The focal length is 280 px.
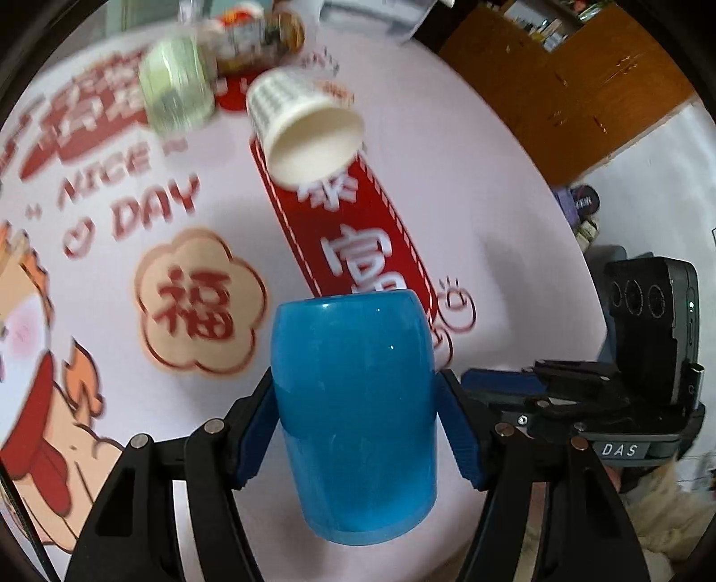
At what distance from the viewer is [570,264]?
35.7 centimetres

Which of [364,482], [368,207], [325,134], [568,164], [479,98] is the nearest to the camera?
[364,482]

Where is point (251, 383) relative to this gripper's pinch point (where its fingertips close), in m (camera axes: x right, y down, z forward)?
(-0.059, 0.010, 0.012)

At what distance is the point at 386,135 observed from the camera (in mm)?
253

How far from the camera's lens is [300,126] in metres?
0.144

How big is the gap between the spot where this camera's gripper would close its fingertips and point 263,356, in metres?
0.056

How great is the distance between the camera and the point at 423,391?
92 mm

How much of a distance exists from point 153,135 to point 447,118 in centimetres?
38.1

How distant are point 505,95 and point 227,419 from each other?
6.707ft

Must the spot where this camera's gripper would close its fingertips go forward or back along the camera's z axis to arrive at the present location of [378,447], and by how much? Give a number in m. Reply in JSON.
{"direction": "back", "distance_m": 0.047}

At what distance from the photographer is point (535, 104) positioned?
3.531ft

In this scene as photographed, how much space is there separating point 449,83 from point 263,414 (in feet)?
2.067

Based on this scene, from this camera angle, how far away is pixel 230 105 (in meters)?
0.191

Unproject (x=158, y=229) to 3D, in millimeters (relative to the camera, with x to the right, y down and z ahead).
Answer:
(-130, -48, 142)

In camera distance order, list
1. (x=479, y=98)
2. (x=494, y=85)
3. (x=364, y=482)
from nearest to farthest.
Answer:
(x=364, y=482) → (x=479, y=98) → (x=494, y=85)

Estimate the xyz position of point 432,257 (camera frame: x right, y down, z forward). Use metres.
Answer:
(0.063, -0.038, 0.221)

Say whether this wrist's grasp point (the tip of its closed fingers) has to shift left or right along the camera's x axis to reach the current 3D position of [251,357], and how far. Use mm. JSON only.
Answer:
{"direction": "left", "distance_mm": 59}

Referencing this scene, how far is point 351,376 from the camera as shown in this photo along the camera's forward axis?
0.083m

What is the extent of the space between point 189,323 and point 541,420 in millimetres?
197

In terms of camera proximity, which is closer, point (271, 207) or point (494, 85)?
point (271, 207)

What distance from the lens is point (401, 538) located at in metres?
0.143

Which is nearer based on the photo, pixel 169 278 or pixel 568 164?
pixel 169 278

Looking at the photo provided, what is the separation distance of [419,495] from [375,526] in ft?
0.072

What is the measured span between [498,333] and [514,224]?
165mm

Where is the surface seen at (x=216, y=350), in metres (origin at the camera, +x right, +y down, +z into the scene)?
(-0.079, 0.026, 0.140)

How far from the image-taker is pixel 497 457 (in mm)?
65

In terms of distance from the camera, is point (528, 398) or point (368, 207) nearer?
point (528, 398)
